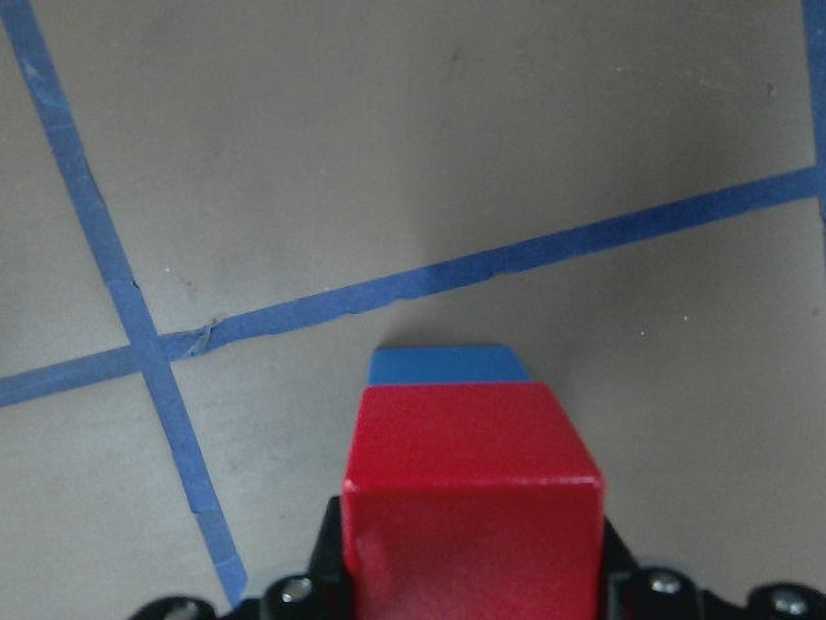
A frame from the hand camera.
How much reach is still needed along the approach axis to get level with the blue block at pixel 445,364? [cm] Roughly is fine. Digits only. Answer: 4
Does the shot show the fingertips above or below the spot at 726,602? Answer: above
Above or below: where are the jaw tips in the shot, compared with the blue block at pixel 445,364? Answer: below
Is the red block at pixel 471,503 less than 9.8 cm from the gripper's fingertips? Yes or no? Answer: yes
